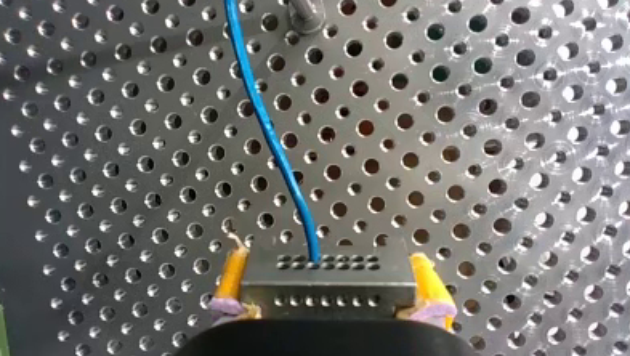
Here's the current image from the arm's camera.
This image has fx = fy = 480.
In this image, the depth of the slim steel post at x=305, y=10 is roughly 22 cm.
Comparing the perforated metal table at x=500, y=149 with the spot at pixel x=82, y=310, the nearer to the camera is the perforated metal table at x=500, y=149.
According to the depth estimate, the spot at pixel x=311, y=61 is 25 cm from the camera.
